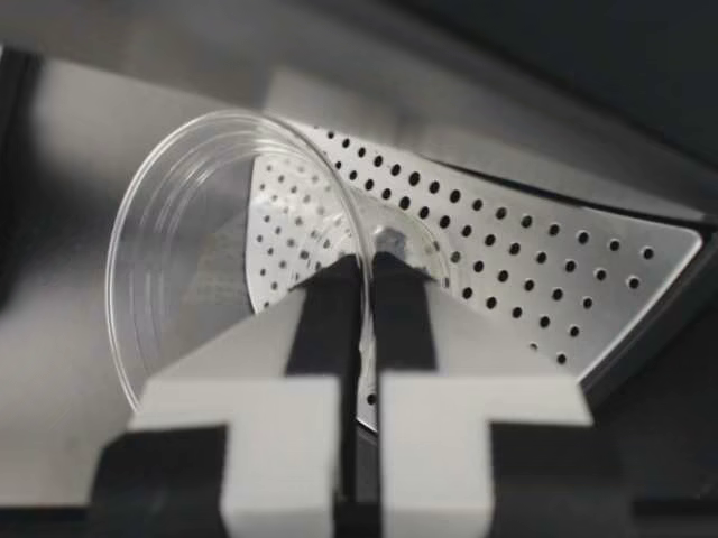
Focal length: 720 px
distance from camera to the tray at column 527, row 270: 208 mm
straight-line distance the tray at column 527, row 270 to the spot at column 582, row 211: 23 mm
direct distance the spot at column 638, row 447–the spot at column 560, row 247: 63 mm
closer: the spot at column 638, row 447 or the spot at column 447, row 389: the spot at column 447, row 389
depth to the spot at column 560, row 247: 202 mm
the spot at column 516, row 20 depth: 62 mm
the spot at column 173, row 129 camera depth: 389 mm
